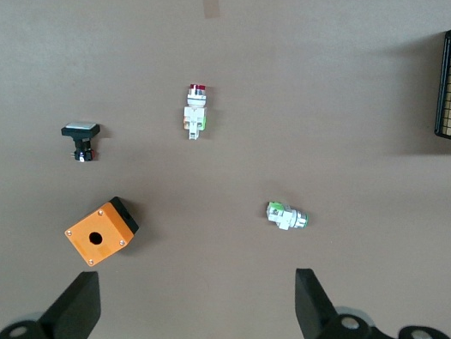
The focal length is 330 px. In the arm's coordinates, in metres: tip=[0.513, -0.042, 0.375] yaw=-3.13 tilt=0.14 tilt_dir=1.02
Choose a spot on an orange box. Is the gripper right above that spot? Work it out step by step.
Orange box: at (108, 229)
Spot straight below the gripper: (231, 142)
Offset right in the picture: about -0.190 m
Offset up in the picture: about -0.125 m
Picture right, in the arm's axes = (cos(yaw), sin(yaw)) = (cos(-3.13), sin(-3.13)) = (-1.000, -0.012)
Picture up, in the arm's axes = (-sin(yaw), cos(yaw)) = (0.012, -1.000)
Move = offset right * picture right + offset up * picture up = -0.190 * (-1.000, -0.012) + (-0.125) * (0.012, -1.000) = (0.189, 0.127) m
Target = tip + move = (0.513, -0.042) + (0.189, 0.127) = (0.702, 0.085) m
Distance to move = sqrt(0.189^2 + 0.127^2) = 0.228 m
Lined up (within 0.02 m)? 0.228 >= 0.02, so no
